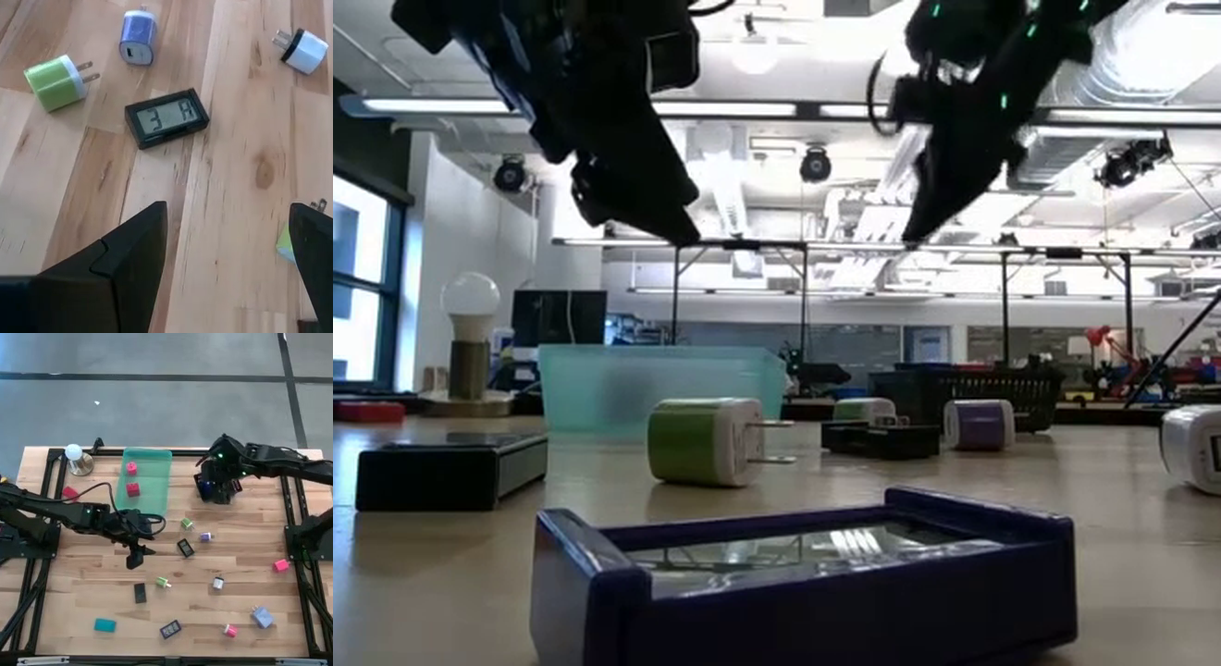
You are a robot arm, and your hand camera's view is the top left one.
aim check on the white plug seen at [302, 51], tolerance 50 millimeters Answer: No.
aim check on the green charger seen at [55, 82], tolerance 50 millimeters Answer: No.
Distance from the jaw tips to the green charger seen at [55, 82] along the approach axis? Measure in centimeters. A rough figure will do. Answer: About 13 centimeters.
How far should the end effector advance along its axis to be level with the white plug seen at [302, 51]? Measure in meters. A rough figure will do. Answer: About 0.22 meters.
